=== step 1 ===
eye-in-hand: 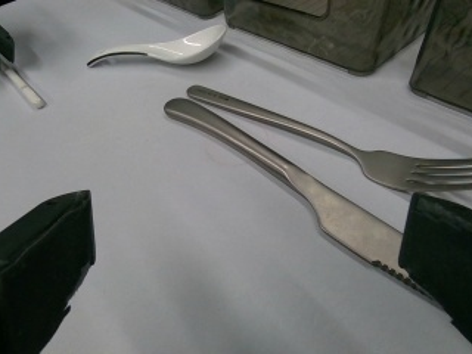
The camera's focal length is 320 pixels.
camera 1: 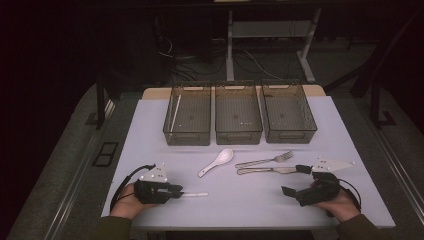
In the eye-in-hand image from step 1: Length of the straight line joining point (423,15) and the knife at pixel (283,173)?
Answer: 0.164 metres
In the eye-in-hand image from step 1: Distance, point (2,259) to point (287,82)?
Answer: 0.206 metres
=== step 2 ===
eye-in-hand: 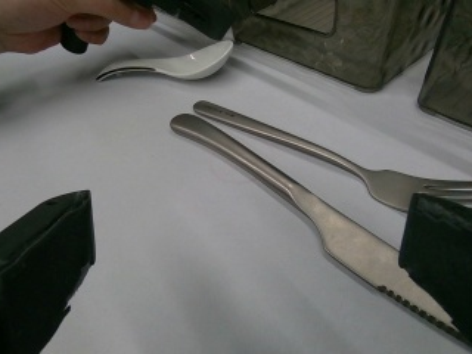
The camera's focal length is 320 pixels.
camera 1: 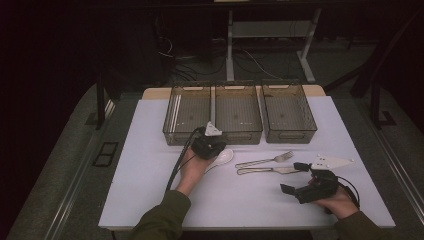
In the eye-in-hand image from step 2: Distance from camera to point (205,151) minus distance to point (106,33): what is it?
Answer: -0.071 metres
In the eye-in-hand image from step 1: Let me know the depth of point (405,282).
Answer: 0.134 metres
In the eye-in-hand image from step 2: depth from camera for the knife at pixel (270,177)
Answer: 0.182 metres
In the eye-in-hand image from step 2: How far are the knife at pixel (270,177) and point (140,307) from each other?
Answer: 0.094 metres
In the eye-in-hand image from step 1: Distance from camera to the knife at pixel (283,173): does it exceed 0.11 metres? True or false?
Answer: True
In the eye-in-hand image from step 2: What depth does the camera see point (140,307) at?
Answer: 0.146 metres
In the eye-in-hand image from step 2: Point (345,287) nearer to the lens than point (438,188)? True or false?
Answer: True
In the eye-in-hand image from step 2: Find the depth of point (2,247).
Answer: 0.057 metres
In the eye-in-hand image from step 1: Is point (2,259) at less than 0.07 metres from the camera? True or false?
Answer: True
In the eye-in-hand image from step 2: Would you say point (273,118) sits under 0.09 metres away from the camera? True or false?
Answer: False
